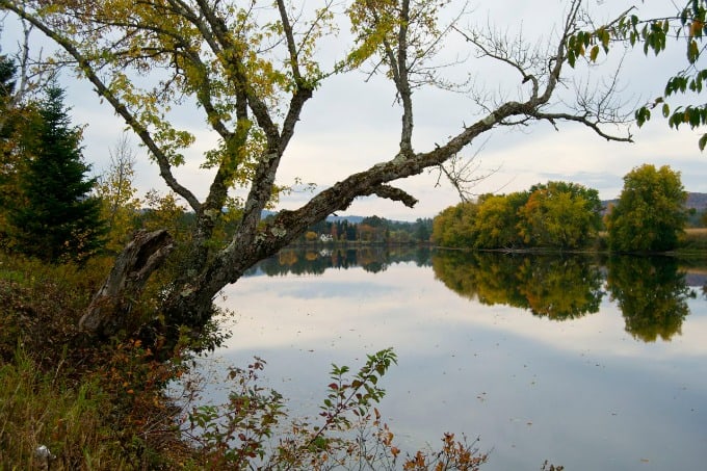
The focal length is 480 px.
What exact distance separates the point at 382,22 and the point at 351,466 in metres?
6.78

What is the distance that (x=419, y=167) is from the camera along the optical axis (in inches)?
301

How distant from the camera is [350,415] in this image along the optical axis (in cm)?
902

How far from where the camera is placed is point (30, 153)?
698 inches

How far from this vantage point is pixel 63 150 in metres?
17.5

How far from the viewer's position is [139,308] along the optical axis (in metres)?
8.41

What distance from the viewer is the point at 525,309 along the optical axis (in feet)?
76.7

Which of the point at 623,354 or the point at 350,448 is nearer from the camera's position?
the point at 350,448

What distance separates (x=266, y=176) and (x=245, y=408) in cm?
366

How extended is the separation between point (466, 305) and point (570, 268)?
84.2 feet

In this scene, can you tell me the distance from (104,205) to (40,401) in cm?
2178

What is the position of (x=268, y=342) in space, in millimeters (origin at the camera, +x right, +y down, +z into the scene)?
(-2728, 3447, 15453)

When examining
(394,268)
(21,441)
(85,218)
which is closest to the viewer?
(21,441)

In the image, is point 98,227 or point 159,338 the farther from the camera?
point 98,227

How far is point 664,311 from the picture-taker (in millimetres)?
21438

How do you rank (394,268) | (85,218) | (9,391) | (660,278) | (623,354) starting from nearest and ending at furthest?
(9,391) → (623,354) → (85,218) → (660,278) → (394,268)

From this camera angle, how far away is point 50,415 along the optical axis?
4.00 meters

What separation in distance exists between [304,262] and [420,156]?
61.7 metres

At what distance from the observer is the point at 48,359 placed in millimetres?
6000

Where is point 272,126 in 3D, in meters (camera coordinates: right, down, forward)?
(-1.23, -1.67, 7.35)

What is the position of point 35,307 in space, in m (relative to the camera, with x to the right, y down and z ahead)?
(-4.47, 1.01, 6.76)

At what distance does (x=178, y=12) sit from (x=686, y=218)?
6350cm

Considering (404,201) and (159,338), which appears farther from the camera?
(404,201)
